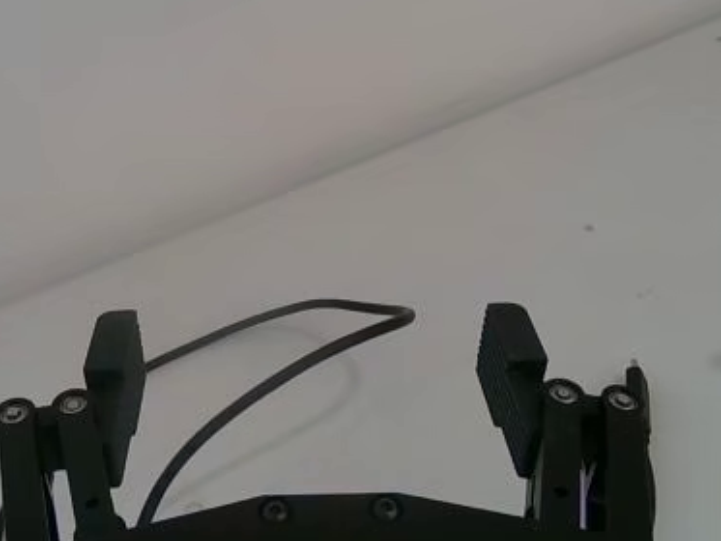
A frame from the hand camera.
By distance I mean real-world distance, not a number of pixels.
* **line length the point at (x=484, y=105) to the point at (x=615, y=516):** 0.578 meters.
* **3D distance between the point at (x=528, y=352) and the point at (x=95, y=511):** 0.094 meters.
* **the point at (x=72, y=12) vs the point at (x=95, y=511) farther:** The point at (x=72, y=12).
